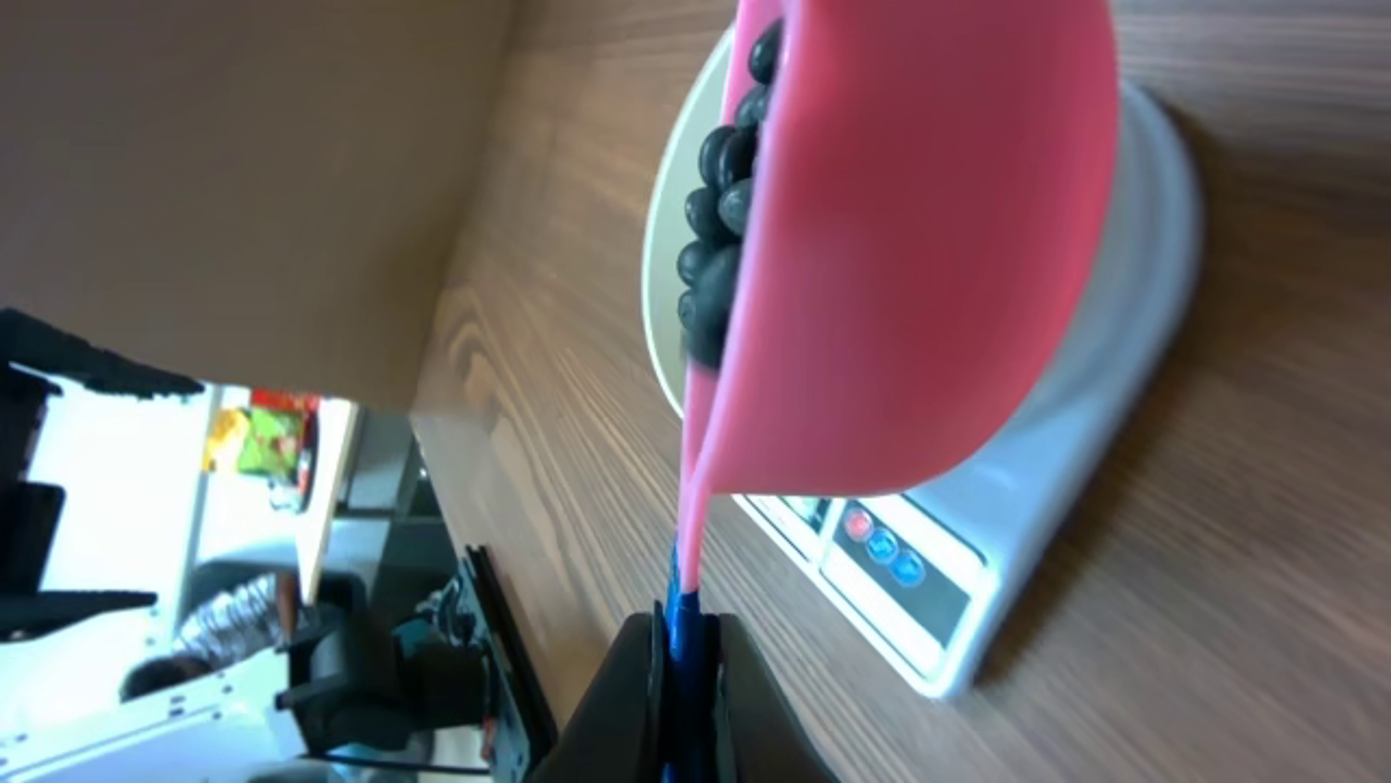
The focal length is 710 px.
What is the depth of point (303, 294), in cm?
87.9
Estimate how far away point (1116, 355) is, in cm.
20.9
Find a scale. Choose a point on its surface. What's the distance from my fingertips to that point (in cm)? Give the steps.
Where the fingertips would meet: at (686, 649), depth ≈ 9.5 cm
Scale: at (920, 557), depth ≈ 25.8 cm
Forward = object depth - fingertip depth = 25.8 - 9.5 = 16.3 cm
Right of the fingertips ≈ 8.5 cm
Down from the fingertips ≈ 2.6 cm
Straight-line distance = √(forward² + right² + down²) = √(16.3² + 8.5² + 2.6²) = 18.6 cm
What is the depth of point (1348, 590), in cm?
17.7
